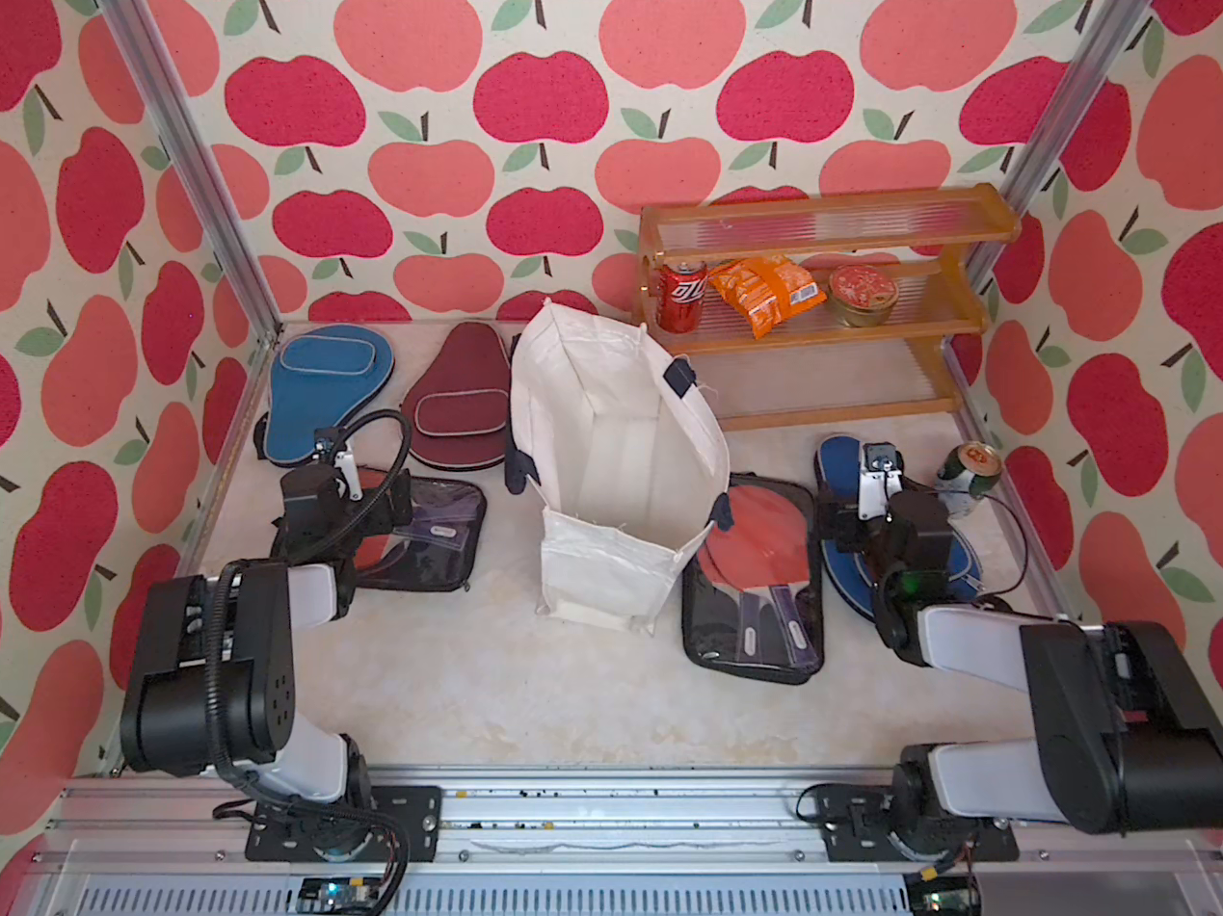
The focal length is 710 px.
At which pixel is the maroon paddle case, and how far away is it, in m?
(459, 400), 1.067 m
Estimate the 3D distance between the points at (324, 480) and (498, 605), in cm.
30.0
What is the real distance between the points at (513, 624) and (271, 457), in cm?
42.9
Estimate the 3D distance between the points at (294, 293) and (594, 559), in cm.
76.4
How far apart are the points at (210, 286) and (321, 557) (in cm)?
56.9
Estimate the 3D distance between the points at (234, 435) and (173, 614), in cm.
72.0
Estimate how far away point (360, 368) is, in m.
1.113
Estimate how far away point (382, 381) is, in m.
1.113
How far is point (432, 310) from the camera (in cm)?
125.6
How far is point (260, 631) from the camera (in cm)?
48.1
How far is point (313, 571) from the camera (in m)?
0.663
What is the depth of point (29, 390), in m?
0.714
